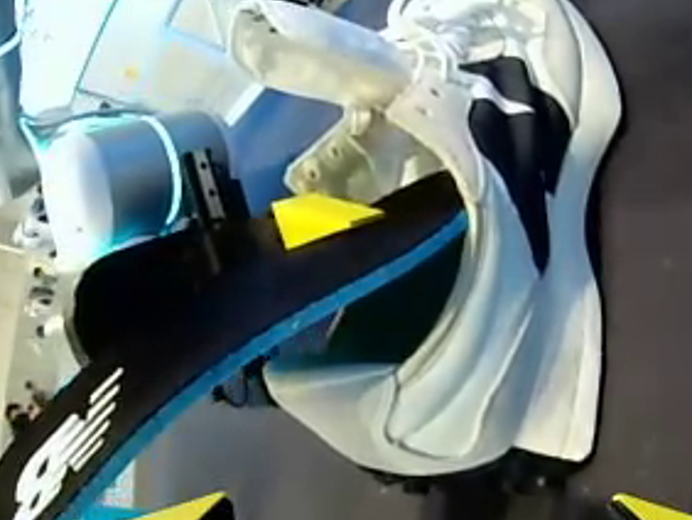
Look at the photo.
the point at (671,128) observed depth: 18.8 cm.
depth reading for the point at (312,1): 329.5 cm.
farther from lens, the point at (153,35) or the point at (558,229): The point at (153,35).
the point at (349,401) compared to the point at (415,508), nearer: The point at (349,401).
